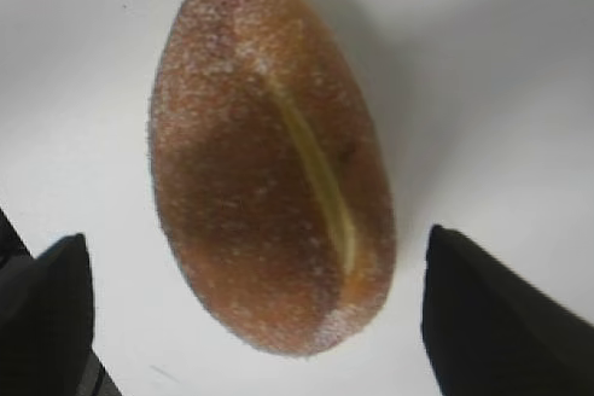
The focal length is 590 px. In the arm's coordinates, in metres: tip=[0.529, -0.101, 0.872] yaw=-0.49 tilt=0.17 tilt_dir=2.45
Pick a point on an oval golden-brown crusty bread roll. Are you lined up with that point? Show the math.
Oval golden-brown crusty bread roll: at (274, 201)
Going straight down, the gripper lands at: (268, 225)
Gap right in the image ≈ 0.001 m
Gap up in the image ≈ 0.006 m
Image right, in the arm's axes = (cos(yaw), sin(yaw)) = (cos(-0.49), sin(-0.49)) = (0.882, -0.471)
Image up, in the arm's axes = (-sin(yaw), cos(yaw)) = (0.471, 0.882)
Move = gap right × image right + gap up × image up = 0.001 × (0.882, -0.471) + 0.006 × (0.471, 0.882) = (0.004, 0.005) m
New position = tip + move = (0.529, -0.101) + (0.004, 0.005) = (0.533, -0.096) m
Length of the move = √(0.004² + 0.005²) = 0.006 m
Lined up (within 0.02 m)? 0.006 < 0.02, so yes
